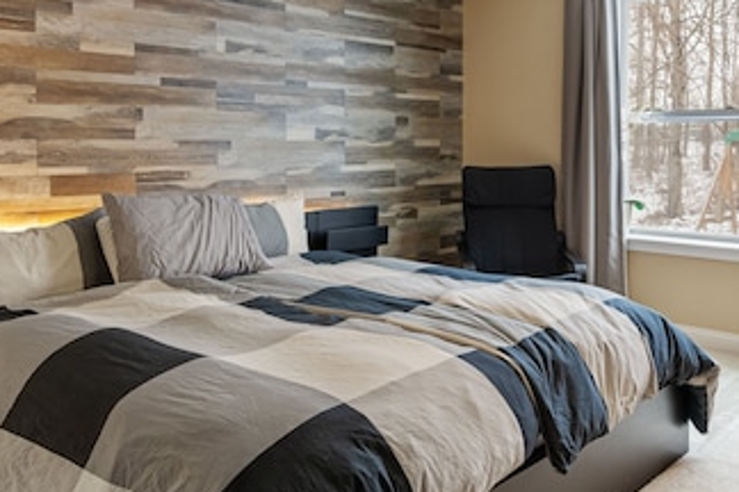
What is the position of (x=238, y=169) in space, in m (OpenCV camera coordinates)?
(-0.72, -0.43, 4.01)

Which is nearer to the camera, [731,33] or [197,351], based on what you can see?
[197,351]

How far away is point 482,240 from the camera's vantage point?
467cm

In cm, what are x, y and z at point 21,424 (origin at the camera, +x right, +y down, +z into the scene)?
(-89, 45, 194)

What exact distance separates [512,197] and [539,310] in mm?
2324

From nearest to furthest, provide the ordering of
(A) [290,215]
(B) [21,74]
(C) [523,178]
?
(B) [21,74], (A) [290,215], (C) [523,178]

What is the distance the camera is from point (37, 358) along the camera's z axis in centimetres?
207

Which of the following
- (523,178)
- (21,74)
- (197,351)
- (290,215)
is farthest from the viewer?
(523,178)

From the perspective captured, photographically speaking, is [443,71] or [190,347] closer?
[190,347]

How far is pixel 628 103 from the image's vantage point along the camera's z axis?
4667mm

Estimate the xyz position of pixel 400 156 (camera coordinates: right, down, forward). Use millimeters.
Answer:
(209, -621, 4927)

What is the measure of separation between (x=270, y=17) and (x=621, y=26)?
2262mm

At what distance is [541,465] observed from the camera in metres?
2.13

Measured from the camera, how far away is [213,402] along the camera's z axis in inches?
66.0

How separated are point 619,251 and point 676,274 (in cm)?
36

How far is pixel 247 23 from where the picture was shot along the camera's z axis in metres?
3.93

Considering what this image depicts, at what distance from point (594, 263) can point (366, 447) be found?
3305 millimetres

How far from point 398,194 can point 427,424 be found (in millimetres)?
3305

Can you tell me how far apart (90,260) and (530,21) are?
130 inches

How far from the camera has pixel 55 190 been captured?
3.32m

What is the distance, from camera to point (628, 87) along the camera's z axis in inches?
183

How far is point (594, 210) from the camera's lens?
4.54 m

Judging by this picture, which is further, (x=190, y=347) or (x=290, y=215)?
(x=290, y=215)
